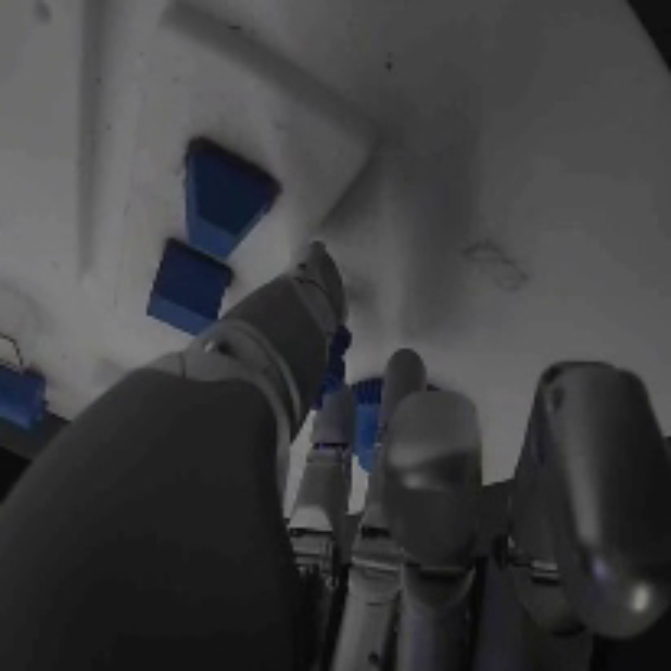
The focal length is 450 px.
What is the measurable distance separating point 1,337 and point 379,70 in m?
0.187

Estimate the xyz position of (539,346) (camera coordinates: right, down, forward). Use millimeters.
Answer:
(71, 1, 148)

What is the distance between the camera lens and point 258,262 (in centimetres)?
13.5

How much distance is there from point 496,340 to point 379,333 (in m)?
0.041

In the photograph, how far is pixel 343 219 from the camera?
0.128 m

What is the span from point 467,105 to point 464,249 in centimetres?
3.9

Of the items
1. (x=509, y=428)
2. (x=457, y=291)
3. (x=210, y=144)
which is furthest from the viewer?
(x=509, y=428)

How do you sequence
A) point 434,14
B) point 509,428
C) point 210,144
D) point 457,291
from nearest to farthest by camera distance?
point 434,14, point 210,144, point 457,291, point 509,428

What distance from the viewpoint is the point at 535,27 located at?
7.7 cm

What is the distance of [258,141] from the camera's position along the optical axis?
101 millimetres

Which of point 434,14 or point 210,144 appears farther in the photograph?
point 210,144

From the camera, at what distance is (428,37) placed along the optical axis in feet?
0.277

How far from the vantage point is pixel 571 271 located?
12.3 centimetres

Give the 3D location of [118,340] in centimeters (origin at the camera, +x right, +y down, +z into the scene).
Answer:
(-10.4, -0.1, 19.9)

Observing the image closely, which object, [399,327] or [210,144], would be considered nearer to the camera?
[210,144]

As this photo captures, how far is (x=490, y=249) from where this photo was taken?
0.125m

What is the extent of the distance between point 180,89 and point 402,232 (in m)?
0.066

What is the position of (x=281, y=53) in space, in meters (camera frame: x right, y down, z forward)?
(-0.009, -0.049, 0.091)

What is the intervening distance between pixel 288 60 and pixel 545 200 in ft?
0.220

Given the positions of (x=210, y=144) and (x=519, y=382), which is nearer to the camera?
(x=210, y=144)

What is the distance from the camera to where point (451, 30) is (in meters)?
0.082

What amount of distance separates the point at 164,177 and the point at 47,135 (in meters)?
0.034

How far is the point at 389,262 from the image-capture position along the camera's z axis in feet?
0.449
